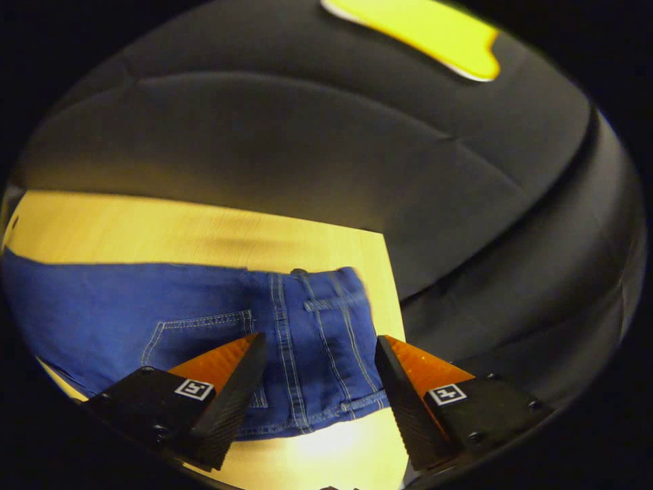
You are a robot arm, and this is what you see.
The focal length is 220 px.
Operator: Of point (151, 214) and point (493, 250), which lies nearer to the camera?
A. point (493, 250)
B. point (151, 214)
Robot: B. point (151, 214)
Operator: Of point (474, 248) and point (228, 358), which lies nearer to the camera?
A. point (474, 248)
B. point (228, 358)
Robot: B. point (228, 358)
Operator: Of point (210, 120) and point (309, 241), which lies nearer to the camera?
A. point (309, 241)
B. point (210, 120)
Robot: B. point (210, 120)
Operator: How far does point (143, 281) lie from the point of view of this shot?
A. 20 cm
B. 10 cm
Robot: A. 20 cm
